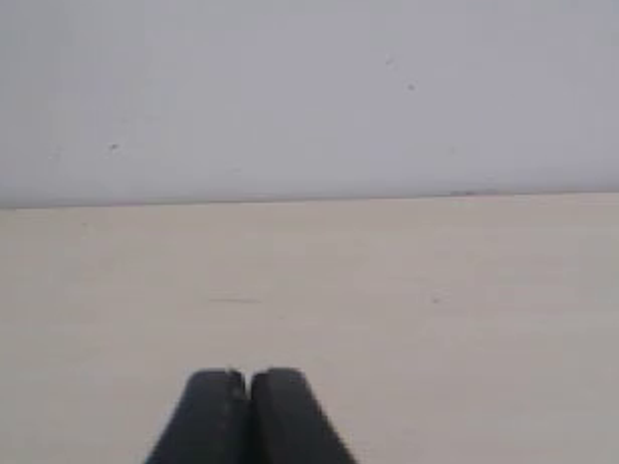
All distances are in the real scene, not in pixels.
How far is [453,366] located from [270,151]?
0.249 m

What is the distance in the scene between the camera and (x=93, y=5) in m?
0.668

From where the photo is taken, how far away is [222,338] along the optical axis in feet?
1.853

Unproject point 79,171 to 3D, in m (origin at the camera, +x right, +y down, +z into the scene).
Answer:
(-0.172, -0.045, 0.730)

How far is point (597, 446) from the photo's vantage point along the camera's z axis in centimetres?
48.4

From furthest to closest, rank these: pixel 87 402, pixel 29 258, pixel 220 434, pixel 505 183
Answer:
1. pixel 505 183
2. pixel 29 258
3. pixel 87 402
4. pixel 220 434

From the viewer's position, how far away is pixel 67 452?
18.73 inches

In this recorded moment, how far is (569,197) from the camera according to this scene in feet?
2.413

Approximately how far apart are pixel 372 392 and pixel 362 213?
0.709 ft

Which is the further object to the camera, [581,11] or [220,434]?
[581,11]

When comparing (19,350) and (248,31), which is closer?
(19,350)

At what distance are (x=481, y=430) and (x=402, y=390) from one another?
0.152ft

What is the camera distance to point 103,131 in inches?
28.11

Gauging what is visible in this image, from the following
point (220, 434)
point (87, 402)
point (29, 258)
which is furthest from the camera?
point (29, 258)

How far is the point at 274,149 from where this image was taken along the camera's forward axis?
725 millimetres

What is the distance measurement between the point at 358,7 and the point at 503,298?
8.67 inches

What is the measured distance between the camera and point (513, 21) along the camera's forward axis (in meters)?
0.682

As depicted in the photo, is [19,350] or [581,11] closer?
[19,350]

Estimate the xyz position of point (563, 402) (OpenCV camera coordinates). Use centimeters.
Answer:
(12.6, 8.4, 51.4)

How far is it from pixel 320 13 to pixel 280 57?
0.138ft

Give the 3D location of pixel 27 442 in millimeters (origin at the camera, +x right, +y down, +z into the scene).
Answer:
(-138, 103, 483)

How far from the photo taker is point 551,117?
718 millimetres

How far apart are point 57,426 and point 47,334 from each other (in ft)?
0.294
